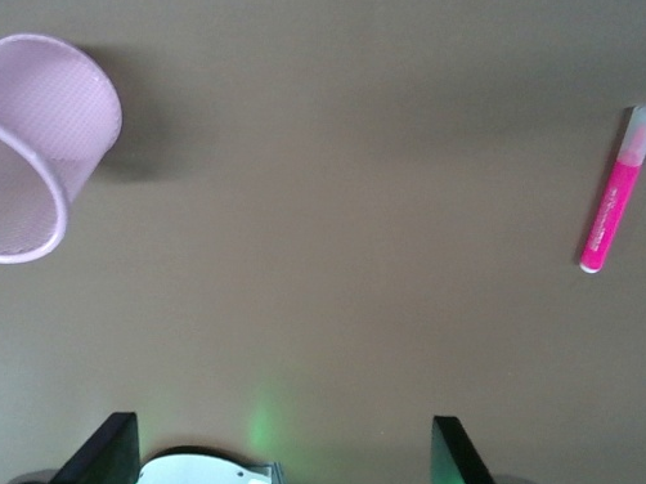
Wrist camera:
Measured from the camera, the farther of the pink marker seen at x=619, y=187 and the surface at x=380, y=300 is the surface at x=380, y=300.
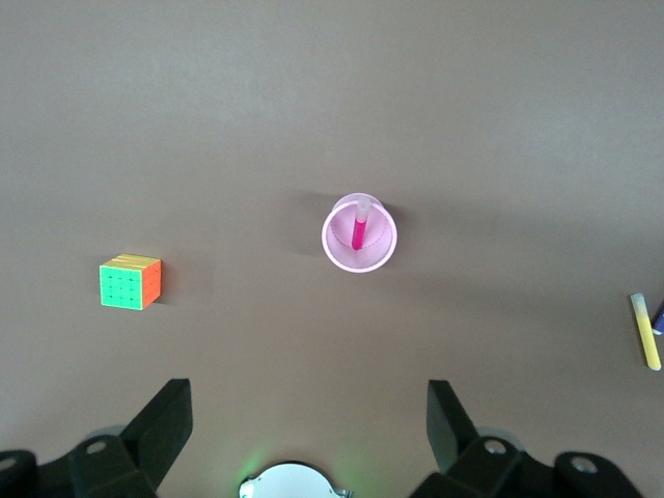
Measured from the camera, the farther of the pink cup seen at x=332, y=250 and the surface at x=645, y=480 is the surface at x=645, y=480.
